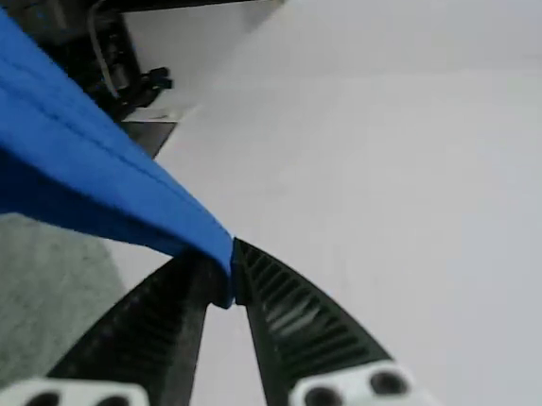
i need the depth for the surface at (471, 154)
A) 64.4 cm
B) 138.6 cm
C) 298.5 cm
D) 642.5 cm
A) 64.4 cm
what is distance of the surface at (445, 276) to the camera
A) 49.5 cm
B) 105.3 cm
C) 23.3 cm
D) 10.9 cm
A) 49.5 cm
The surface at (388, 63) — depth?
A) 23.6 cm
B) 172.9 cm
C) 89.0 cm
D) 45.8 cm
C) 89.0 cm
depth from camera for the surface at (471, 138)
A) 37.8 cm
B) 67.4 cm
B) 67.4 cm
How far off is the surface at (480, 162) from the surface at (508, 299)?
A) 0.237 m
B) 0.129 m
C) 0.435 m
A) 0.237 m
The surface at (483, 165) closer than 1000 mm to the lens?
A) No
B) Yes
B) Yes
